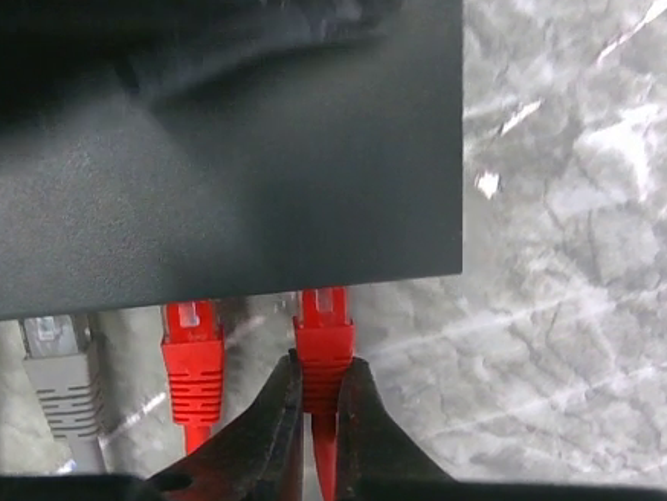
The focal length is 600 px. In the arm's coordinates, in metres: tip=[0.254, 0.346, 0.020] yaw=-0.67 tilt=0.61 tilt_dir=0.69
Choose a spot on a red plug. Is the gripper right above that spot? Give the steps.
Red plug: pixel (193, 347)
Spot straight below the gripper: (321, 363)
Offset right in the image ≈ -0.030 m
Offset up in the image ≈ 0.012 m
Image right, in the arm's axes = (cos(yaw), sin(yaw)) = (cos(-0.67), sin(-0.67)) = (0.784, -0.621)
Image up, in the arm's axes = (-sin(yaw), cos(yaw)) = (0.621, 0.784)
Move = offset right × image right + offset up × image up = -0.030 × (0.784, -0.621) + 0.012 × (0.621, 0.784) = (-0.016, 0.028) m
New position = tip + move = (0.254, 0.346) + (-0.016, 0.028) = (0.238, 0.374) m
Length of the move = √((-0.016)² + 0.028²) = 0.032 m
Lined up (within 0.02 m)? 0.032 ≥ 0.02, so no
